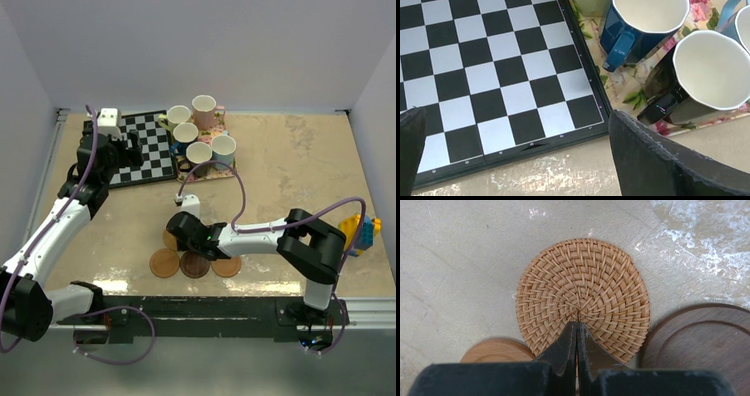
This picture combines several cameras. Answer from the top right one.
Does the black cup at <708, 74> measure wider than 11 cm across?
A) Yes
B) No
B
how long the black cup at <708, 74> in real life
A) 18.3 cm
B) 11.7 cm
B
